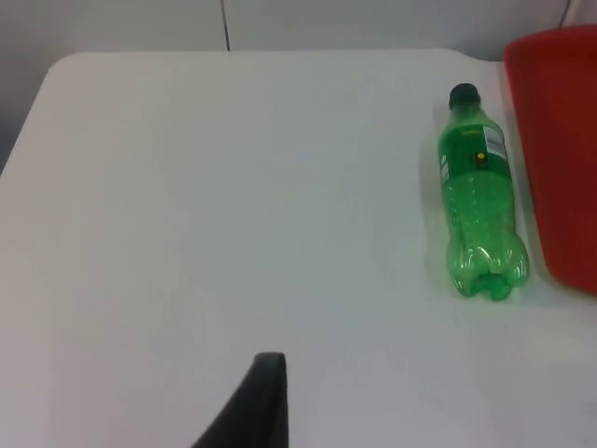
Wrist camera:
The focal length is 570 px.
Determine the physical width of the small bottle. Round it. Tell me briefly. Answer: Roughly 2 inches.
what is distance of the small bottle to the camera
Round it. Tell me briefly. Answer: Roughly 19 inches.
